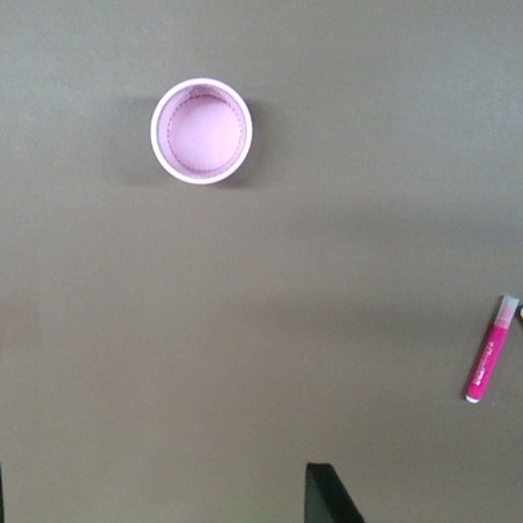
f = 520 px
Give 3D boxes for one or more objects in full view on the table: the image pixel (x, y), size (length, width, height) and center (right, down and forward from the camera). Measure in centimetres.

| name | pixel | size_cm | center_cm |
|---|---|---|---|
| pink round bowl | [202, 128] | [9.2, 9.0, 7.9] | [-5.8, -12.6, 51.6] |

